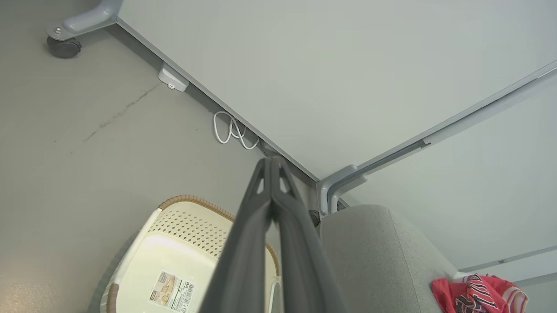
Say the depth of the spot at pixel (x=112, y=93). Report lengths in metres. 0.577 metres
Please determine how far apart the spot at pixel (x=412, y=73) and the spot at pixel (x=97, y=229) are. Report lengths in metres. 0.864 metres
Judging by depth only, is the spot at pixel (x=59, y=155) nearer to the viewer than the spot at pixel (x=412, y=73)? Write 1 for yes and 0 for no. 1
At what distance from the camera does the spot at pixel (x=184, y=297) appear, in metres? 0.459 metres
